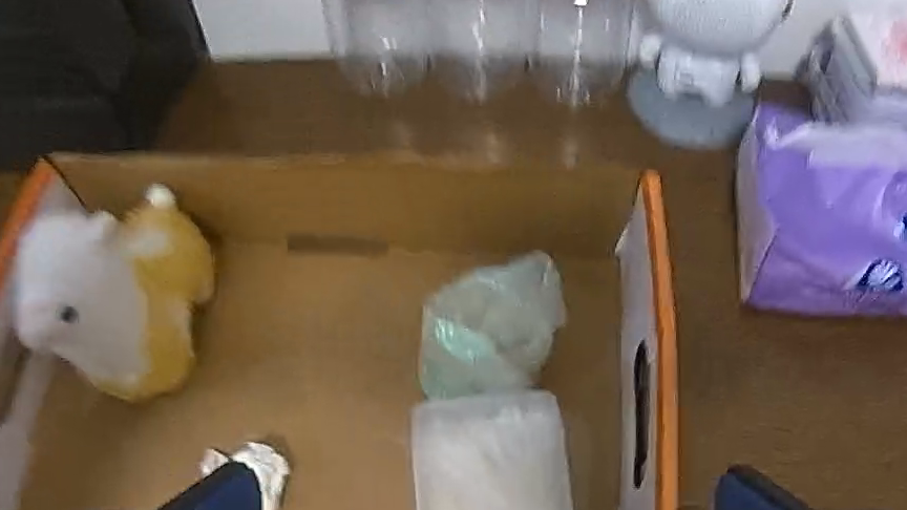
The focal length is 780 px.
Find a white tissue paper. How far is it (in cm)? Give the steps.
Pixel: (491, 474)
Edge pixels: (415, 504), (570, 490)
Span in the image = √((570 − 415)² + (504 − 490)²) = 156 px
Actual span ≈ 6.3 cm
Depth = focal length × actual span ÷ span in the image = 780 × 6.3 ÷ 156 = 31.5 cm
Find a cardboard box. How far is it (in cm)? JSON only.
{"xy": [334, 251], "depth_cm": 41.6}
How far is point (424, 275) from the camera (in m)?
0.408
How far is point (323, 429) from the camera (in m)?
0.361
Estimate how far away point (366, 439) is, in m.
0.358
